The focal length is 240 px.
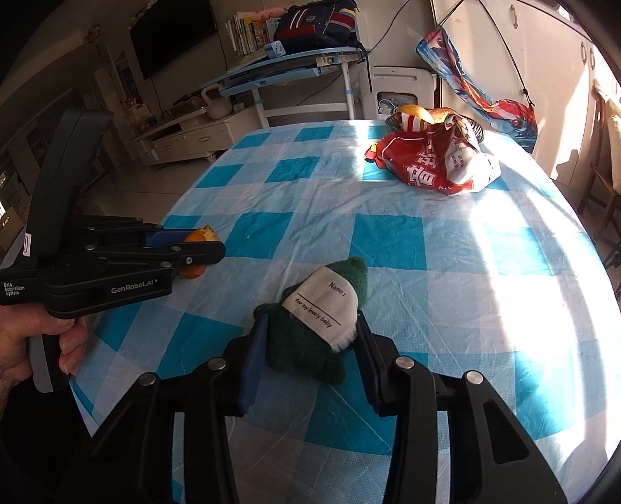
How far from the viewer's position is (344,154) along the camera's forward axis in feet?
0.892

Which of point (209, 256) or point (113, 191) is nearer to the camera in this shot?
point (209, 256)

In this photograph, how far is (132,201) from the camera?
158.7 cm

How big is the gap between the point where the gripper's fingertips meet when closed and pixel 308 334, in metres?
0.024

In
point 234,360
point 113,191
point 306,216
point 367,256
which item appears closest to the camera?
point 234,360

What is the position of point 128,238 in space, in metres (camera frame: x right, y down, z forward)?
(-0.147, -0.018, 0.151)

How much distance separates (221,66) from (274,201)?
1838mm

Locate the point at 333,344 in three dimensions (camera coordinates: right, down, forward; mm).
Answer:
(10, 37, 100)

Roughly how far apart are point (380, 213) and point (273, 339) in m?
0.135

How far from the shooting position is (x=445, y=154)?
17.2 centimetres

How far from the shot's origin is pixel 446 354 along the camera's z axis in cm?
10.6

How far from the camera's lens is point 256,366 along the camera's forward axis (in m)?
0.084

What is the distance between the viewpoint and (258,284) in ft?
0.541

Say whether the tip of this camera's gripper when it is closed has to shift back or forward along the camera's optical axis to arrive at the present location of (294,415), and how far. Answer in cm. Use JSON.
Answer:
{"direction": "back", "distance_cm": 2.6}

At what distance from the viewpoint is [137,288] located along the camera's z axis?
4.18 inches

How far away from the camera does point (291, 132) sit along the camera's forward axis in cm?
36.0

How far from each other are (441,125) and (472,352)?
0.191m

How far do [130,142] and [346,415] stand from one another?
428.2cm

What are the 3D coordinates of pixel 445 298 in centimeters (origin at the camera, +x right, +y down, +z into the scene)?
(8.3, 2.3, 12.9)

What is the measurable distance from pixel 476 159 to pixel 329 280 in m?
0.152

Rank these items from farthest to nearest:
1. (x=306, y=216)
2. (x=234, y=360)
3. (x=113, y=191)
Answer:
(x=113, y=191) > (x=306, y=216) > (x=234, y=360)

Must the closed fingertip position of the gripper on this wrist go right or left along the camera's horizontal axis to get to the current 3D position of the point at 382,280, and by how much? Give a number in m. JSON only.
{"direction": "right", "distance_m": 0.045}

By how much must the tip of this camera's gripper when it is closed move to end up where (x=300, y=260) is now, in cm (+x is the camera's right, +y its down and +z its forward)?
(-0.8, -3.6, 4.3)

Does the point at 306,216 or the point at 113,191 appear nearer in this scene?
the point at 306,216

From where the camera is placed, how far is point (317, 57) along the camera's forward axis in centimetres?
68.8

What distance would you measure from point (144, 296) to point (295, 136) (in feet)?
1.068

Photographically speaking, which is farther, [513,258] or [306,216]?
[306,216]
